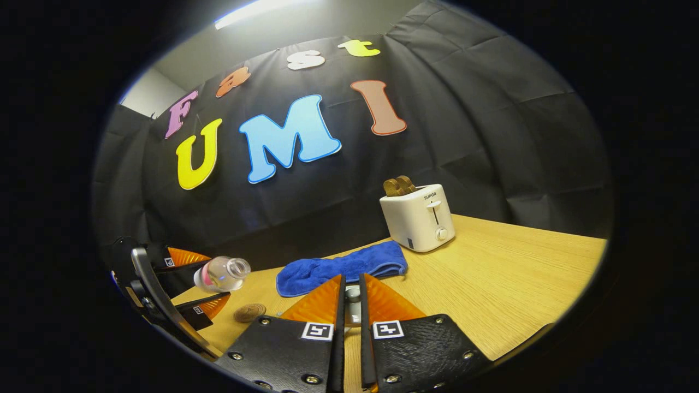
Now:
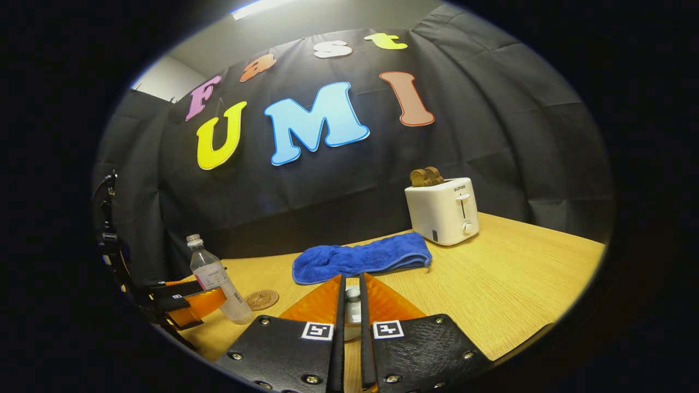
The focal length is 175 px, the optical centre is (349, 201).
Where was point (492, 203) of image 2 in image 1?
[470, 205]
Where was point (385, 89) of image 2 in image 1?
[357, 99]
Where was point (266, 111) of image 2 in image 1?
[241, 128]
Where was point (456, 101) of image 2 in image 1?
[428, 106]
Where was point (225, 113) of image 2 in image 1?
[202, 131]
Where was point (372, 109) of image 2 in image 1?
[344, 121]
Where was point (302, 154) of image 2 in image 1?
[277, 171]
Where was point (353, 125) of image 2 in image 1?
[325, 139]
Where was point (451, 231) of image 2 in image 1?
[426, 238]
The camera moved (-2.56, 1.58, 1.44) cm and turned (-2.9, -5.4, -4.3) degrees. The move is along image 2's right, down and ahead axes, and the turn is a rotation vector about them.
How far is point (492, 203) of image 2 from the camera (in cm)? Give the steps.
Match in image 1: (470, 205)
Lens distortion: too large to triangulate
Depth by eye ≈ 50.2 cm
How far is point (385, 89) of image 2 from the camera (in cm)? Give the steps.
Match in image 1: (357, 99)
Lens distortion: too large to triangulate
Depth by eye ≈ 58.7 cm
